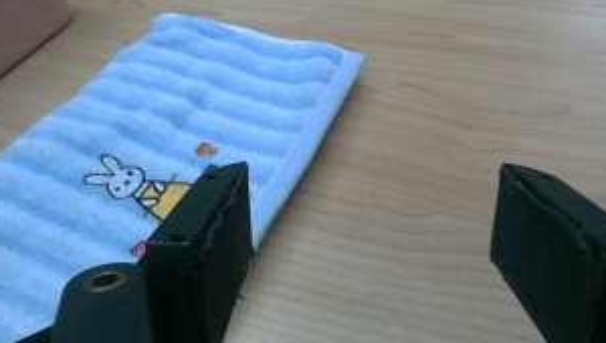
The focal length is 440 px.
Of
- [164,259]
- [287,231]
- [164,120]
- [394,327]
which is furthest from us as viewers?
[164,120]

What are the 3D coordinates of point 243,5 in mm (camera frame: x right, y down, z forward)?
(-46, -132, 349)

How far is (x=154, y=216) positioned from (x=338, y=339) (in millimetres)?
100

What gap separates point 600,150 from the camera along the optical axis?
215 millimetres

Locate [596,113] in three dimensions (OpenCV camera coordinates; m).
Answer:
(0.164, -0.032, 0.232)

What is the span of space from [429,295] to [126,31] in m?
0.29

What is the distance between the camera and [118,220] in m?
0.21

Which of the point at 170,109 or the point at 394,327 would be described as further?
the point at 170,109

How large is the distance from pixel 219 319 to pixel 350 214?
13.5 cm

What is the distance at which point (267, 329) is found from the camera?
0.18 metres

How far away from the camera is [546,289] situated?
0.08m

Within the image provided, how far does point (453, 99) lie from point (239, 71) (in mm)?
129

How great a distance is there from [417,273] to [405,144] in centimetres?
7.6

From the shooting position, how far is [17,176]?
222 millimetres

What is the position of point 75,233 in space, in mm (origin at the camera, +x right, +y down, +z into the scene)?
(-101, 27, 203)

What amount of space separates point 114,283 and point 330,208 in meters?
0.15

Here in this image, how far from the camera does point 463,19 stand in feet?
1.00

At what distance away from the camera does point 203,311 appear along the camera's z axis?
0.07 metres

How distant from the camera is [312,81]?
0.805 feet

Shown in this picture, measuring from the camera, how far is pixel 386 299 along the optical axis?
0.585 ft

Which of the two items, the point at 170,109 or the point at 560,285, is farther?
the point at 170,109

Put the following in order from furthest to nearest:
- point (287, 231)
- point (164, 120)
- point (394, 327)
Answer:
point (164, 120)
point (287, 231)
point (394, 327)

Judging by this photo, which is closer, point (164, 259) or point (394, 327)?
point (164, 259)
